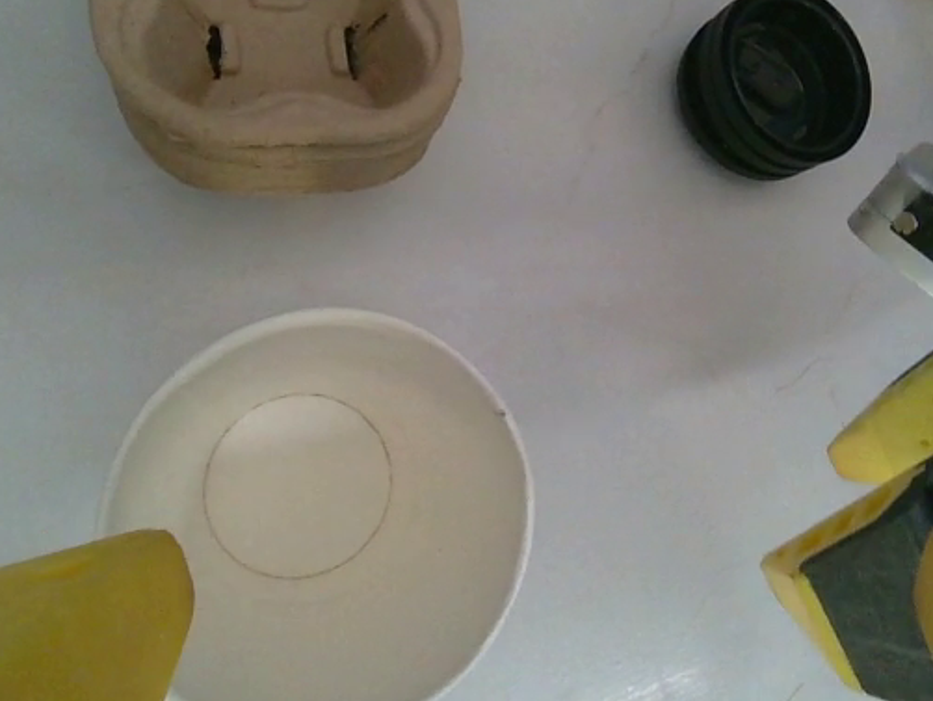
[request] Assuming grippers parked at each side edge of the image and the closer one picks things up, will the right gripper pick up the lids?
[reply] Yes
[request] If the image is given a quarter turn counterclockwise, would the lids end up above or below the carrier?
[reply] Above
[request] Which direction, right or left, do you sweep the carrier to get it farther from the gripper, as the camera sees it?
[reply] Left
